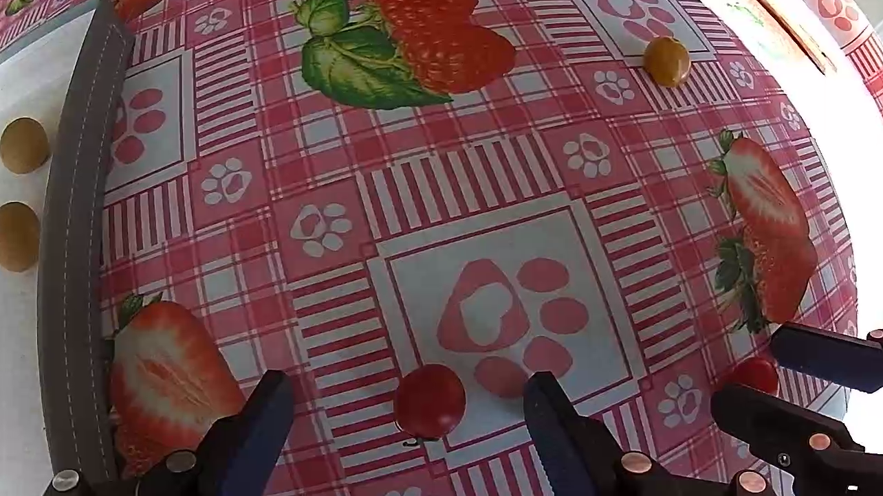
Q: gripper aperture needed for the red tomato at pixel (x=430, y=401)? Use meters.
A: 0.021
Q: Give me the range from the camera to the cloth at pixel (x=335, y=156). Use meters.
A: 0.139
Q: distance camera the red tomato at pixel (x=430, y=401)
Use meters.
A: 0.106
